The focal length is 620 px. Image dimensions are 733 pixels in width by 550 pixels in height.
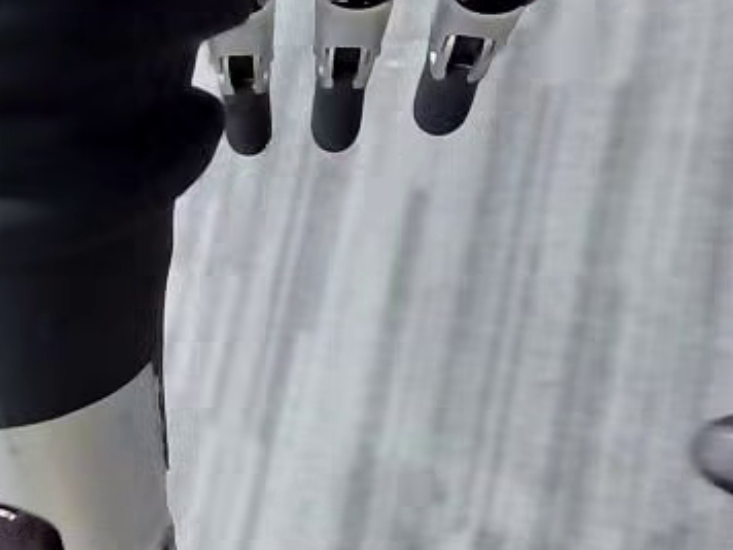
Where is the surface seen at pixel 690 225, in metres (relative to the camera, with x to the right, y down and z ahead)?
(0.265, -0.042, 0.580)

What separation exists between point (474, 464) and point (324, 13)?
0.509 meters

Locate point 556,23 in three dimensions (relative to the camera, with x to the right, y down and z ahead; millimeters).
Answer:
(182, -247, 653)

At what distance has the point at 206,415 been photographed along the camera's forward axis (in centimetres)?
70.1

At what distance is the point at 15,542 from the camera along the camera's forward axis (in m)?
0.074

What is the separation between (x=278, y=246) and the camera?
70.7cm

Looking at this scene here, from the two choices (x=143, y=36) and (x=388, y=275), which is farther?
(x=388, y=275)

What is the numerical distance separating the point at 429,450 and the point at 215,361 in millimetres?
262

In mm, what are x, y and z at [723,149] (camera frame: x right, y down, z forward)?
(293, -106, 585)

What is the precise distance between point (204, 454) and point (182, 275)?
0.722ft

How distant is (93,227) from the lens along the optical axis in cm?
5.3

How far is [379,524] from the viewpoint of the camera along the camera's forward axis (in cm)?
60.8

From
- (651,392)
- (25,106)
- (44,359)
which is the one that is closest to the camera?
(25,106)

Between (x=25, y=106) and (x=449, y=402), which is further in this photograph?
(x=449, y=402)

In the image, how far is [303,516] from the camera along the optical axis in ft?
2.086

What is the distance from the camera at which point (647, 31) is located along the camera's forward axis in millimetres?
622

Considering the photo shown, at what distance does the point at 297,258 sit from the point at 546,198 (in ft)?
0.847

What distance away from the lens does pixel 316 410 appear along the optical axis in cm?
65.3

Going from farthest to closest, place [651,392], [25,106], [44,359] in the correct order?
[651,392], [44,359], [25,106]

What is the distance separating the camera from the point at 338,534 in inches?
24.42

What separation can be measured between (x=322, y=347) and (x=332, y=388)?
0.146 feet

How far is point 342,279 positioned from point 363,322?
0.172 feet

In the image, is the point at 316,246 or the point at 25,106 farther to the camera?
the point at 316,246
